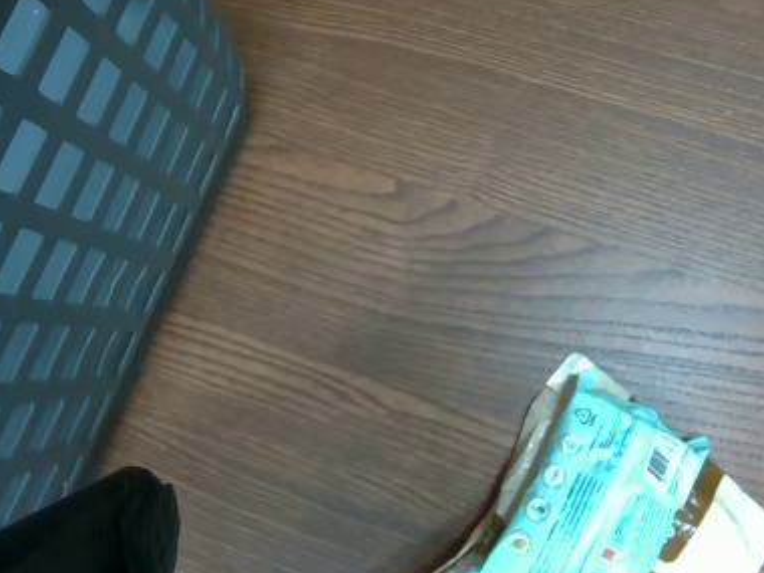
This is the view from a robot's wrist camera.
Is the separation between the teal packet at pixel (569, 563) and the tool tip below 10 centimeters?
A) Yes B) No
B
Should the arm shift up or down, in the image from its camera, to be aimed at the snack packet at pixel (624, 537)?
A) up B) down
B
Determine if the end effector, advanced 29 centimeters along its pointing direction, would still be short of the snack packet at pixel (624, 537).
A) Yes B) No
B
